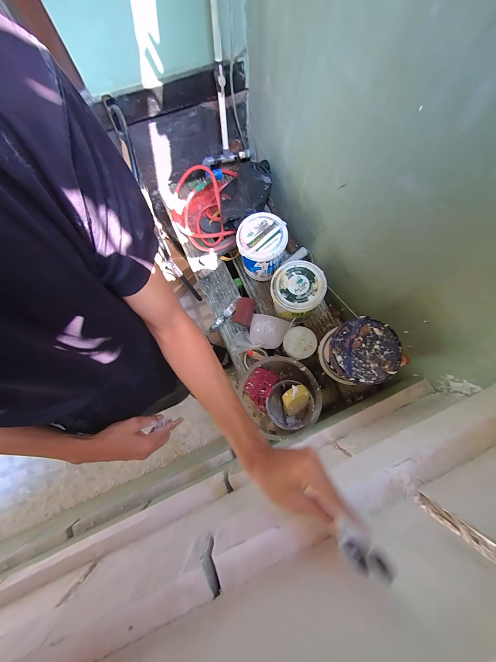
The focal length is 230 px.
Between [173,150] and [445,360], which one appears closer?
[445,360]

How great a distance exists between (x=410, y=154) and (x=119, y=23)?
0.871 meters

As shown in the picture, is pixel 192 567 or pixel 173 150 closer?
pixel 192 567

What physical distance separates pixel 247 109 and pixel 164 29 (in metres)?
0.327

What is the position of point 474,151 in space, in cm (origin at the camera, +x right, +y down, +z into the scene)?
(33.3, -26.5, 33.8)

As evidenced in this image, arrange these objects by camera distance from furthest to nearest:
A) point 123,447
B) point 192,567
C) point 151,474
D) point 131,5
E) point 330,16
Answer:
point 151,474 → point 131,5 → point 330,16 → point 123,447 → point 192,567

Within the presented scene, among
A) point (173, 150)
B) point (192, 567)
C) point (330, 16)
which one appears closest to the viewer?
point (192, 567)

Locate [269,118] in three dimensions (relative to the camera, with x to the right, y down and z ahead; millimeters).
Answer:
(74, -730, 786)

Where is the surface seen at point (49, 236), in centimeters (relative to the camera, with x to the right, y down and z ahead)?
(-15.2, -7.2, 17.6)

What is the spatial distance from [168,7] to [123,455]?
1160 mm

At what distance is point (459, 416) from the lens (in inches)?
14.45

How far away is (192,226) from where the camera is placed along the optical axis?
3.389 ft

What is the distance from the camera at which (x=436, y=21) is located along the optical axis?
0.314 metres

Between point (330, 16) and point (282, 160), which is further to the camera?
point (282, 160)

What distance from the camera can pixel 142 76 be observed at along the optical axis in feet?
2.336

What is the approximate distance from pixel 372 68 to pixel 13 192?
61.0cm

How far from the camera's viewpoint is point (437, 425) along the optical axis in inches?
14.73

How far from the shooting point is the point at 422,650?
0.580 ft

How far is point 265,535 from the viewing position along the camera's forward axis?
1.043 feet

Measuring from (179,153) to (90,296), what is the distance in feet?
3.436

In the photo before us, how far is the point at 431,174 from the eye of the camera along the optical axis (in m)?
0.403

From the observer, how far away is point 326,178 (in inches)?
26.49

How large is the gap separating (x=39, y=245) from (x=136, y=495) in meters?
0.951
